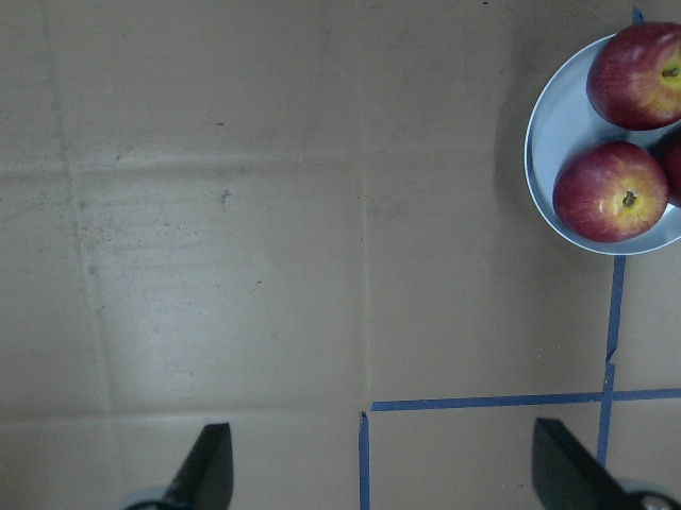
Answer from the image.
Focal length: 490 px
Does the left side of the frame lie nearer to the apple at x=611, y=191 than the right side does?
Answer: No.
A puck slides from the apple horizontally toward the right border of the image. Will it go over the image's central vertical line?
Answer: No.
